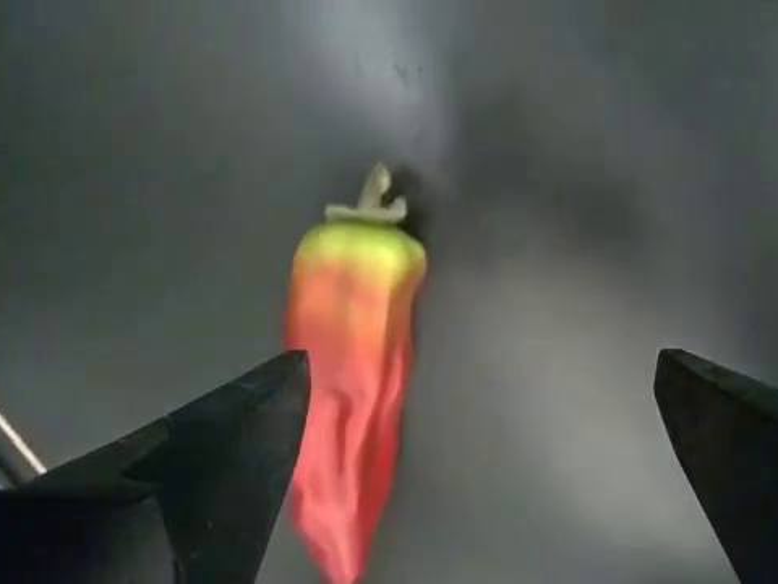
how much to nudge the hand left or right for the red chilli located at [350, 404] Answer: 4.0 centimetres left
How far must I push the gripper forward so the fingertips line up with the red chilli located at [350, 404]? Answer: 4.3 centimetres
